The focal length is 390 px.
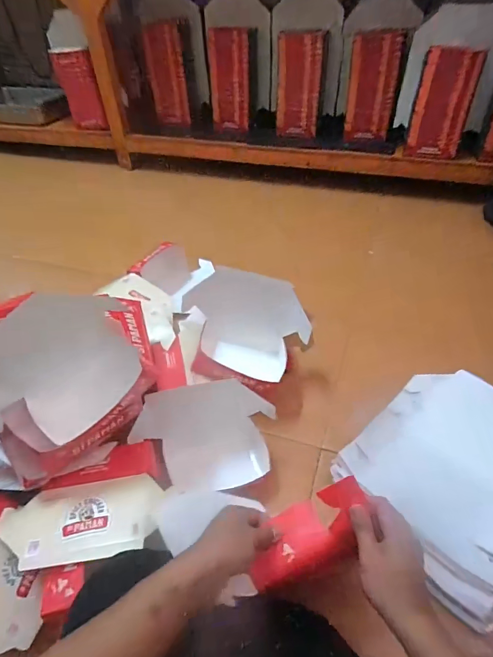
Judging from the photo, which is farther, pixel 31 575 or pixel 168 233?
pixel 168 233

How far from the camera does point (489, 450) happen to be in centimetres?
75.2

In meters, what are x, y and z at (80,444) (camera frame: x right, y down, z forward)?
(-0.257, 0.180, 0.611)

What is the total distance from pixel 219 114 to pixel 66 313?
1724 mm

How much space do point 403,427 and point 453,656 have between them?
0.470 meters

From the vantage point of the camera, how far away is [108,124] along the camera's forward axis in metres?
2.018

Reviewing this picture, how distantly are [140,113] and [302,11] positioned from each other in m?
0.869

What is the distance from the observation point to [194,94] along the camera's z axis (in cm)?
194.9

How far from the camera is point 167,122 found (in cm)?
200.7

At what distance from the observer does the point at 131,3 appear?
1688mm

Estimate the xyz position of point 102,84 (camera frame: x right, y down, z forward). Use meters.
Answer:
(-0.678, -1.148, 1.855)

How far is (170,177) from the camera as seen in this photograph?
5.873ft

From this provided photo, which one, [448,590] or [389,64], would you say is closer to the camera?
[448,590]

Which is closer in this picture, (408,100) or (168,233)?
(408,100)

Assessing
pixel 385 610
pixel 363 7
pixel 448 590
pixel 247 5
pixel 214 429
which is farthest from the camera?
pixel 247 5

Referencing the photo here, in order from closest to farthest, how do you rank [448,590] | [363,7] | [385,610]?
1. [385,610]
2. [448,590]
3. [363,7]

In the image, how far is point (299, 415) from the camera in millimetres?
900

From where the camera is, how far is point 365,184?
1.779 metres

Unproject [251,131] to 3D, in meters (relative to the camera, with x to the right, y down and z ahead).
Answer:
(0.027, -0.994, 1.987)

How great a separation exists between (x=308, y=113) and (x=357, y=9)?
1.298ft

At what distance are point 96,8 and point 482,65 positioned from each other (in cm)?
153.1

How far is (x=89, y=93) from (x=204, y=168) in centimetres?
63.9

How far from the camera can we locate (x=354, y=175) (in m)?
1.794
